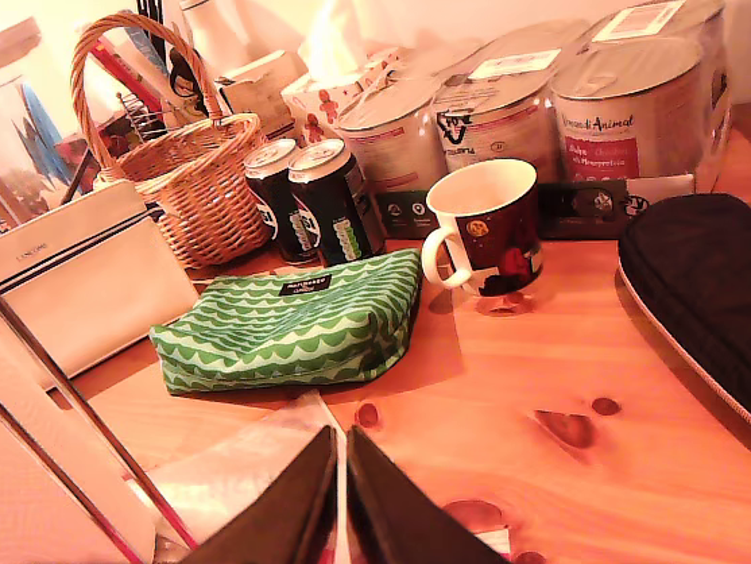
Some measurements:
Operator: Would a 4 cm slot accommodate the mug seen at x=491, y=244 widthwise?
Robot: No
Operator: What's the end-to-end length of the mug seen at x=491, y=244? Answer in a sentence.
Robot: End to end, the mug seen at x=491, y=244 spans about 10.6 cm.
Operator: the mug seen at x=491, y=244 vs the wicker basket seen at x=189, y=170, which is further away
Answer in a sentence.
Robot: Out of the mug seen at x=491, y=244 and the wicker basket seen at x=189, y=170, the one further from the camera is the wicker basket.
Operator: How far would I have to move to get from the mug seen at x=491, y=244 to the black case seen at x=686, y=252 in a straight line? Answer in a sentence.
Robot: A straight line from the mug seen at x=491, y=244 to the black case seen at x=686, y=252 would be 12.5 cm long.
